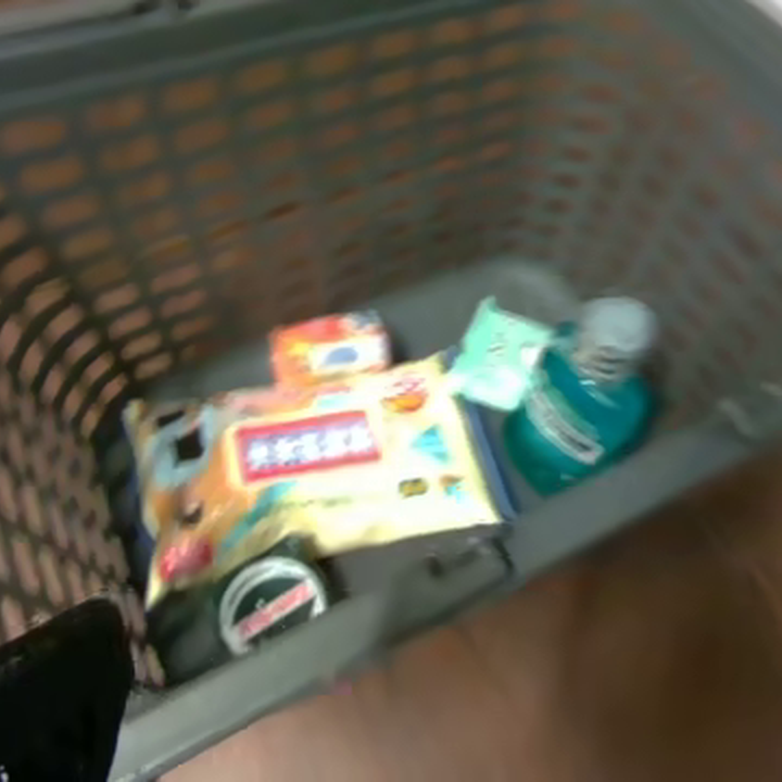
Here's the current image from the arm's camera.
**Mirror this picture across its vertical midline: is the teal bottle at (583,402) now left or right of centre?
[1] right
[2] left**
[2] left

**Which side of the round tin at (266,604) do I nudge, right or left, so it ends up farther from the middle of the image?
[1] left
[2] right**
[2] right

**If the flat yellow packet at (313,472) and the teal bottle at (583,402) were packed in a box in reverse order from how the photo shows them, which side would the teal bottle at (583,402) be on, right or left?
[1] right
[2] left**
[2] left

